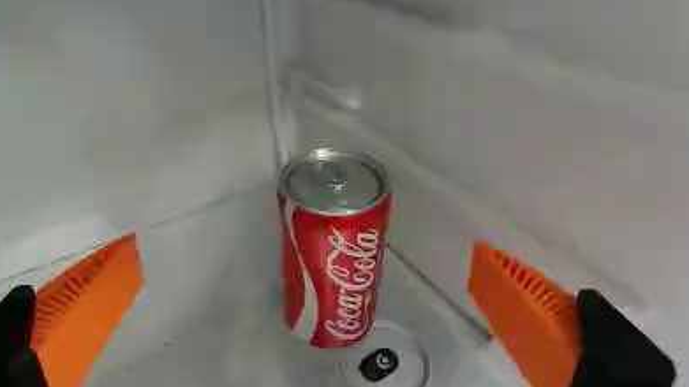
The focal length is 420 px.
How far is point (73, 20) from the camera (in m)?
0.262
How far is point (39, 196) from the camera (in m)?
0.285
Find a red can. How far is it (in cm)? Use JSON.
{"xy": [333, 252], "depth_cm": 19.7}
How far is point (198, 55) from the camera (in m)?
0.313
